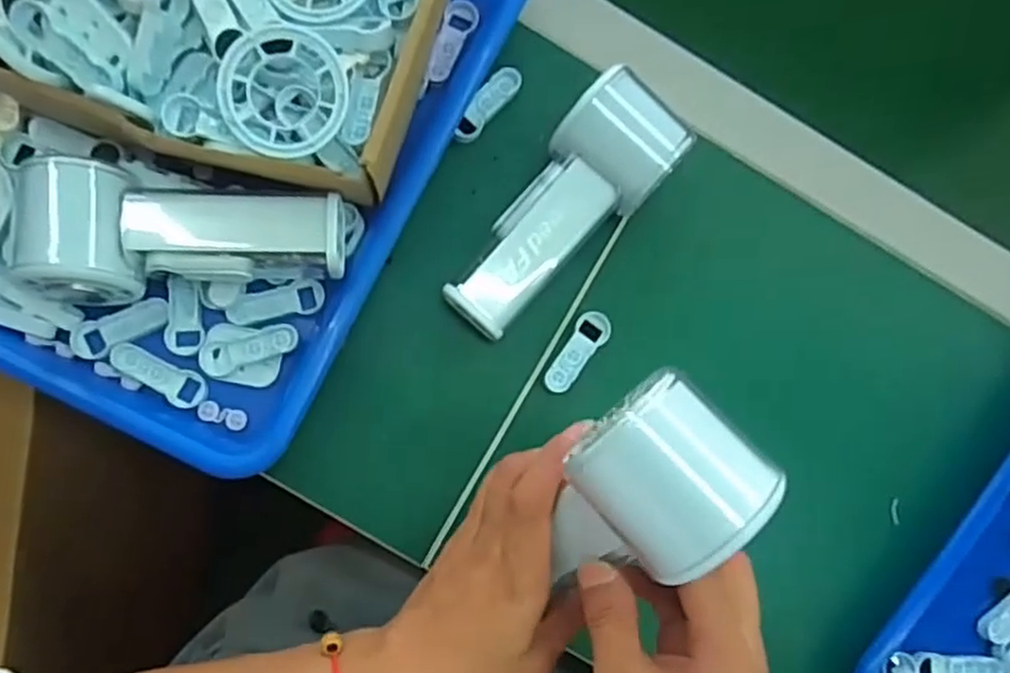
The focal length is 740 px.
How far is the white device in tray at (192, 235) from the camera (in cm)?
36.8
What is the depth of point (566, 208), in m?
0.38
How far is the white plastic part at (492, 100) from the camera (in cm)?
41.9
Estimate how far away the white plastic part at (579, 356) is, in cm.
41.5
